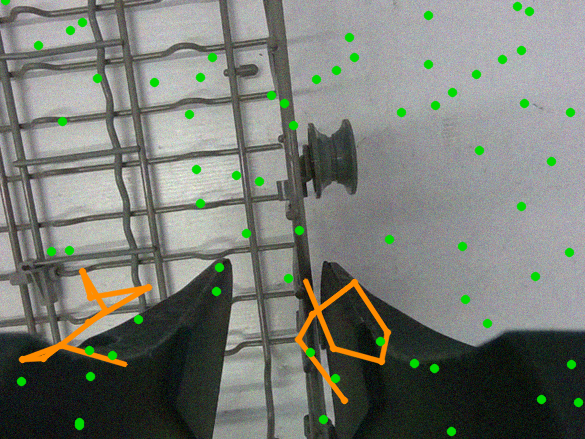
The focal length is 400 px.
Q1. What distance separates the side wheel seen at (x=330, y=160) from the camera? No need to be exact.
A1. 15 centimetres

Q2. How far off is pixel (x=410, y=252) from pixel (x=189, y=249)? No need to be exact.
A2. 13 centimetres

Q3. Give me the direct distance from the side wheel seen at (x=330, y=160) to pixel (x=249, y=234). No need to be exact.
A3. 10 centimetres

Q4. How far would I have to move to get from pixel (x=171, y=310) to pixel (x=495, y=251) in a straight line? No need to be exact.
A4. 21 centimetres

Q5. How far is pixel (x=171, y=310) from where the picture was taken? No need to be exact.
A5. 9 centimetres

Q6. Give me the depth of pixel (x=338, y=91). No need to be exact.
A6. 23 centimetres

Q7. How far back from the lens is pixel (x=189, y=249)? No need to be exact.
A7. 24 centimetres

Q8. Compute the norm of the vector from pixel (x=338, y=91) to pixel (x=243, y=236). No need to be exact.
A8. 10 centimetres

